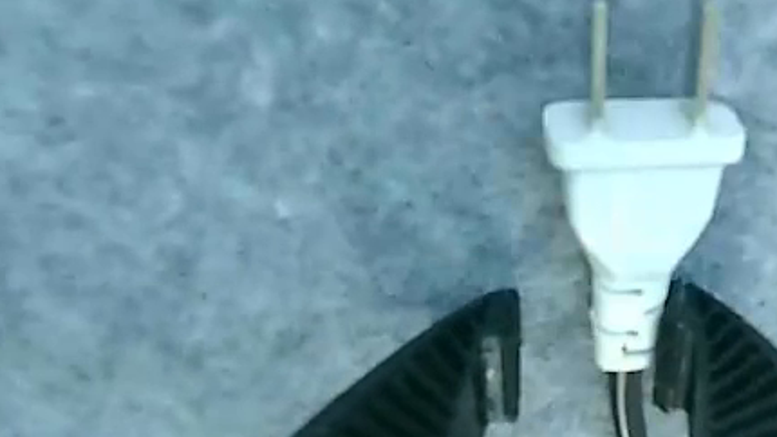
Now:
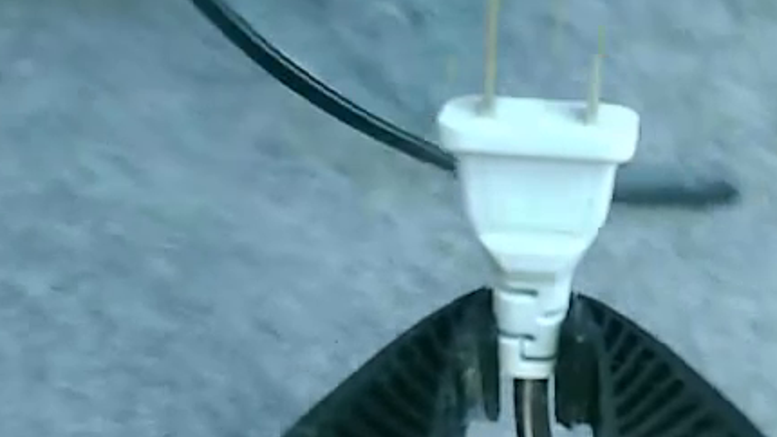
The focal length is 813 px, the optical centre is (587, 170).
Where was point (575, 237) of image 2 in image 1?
moved
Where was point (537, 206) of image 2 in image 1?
moved
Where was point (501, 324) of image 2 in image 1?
moved
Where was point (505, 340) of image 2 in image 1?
moved
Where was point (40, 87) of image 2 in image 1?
out of view
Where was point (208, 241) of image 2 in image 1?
out of view
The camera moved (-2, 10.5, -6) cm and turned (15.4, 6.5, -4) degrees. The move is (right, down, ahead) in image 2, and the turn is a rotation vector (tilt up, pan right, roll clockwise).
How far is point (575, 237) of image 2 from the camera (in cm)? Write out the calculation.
Match in image 1: it moved, so can't triangulate
Depth by eye ≈ 11.1 cm
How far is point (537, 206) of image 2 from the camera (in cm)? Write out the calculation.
Match in image 1: it moved, so can't triangulate
Depth by eye ≈ 10.9 cm
